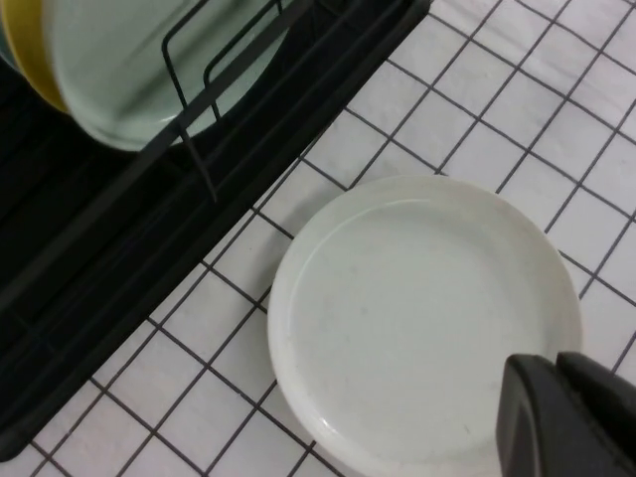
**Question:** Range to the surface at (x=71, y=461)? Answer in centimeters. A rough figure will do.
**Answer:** 35 cm.

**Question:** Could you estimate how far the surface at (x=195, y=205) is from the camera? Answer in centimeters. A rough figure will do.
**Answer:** 39 cm.

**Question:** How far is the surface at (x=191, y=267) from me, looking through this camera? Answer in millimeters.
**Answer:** 385 mm.

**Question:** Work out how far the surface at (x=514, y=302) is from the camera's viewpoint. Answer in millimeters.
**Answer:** 387 mm.

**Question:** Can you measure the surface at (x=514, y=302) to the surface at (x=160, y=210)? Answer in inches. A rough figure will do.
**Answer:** 9 in.

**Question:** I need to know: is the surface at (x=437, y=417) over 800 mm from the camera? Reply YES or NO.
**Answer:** NO.

